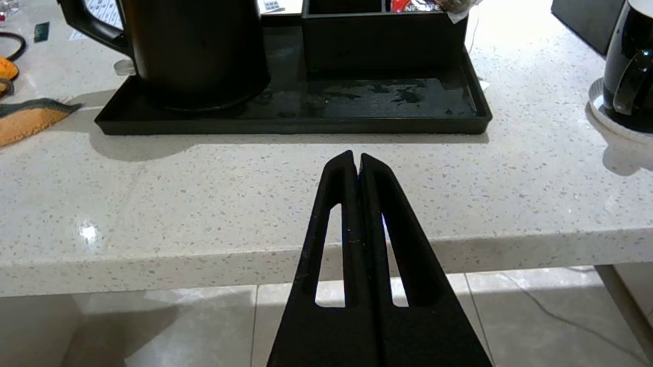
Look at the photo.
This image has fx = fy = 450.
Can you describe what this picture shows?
A black gripper points toward a light speckled counter that holds a black tray with a kettle-like vessel and a black compartment box on it, with another dark item at the right edge and a few small things at the left.

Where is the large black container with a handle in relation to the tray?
It is standing on the left side of the black tray.

Give the depth of the spot at x=195, y=19 relative to the camera. Roughly is fine.
17 inches

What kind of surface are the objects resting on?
A pale speckled countertop

